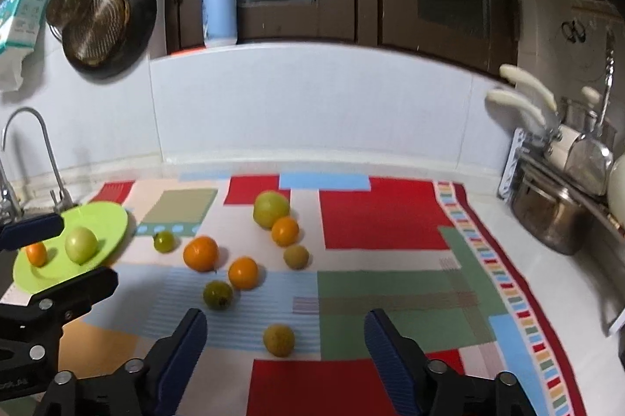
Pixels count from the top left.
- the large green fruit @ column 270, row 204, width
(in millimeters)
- I'd estimate 49 millimeters.
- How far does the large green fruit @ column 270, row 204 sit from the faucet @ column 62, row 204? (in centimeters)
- About 45.5 centimeters apart.
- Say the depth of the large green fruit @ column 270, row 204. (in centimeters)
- I'd estimate 33.7 centimeters.
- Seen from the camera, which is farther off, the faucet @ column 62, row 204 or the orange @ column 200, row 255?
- Probably the faucet.
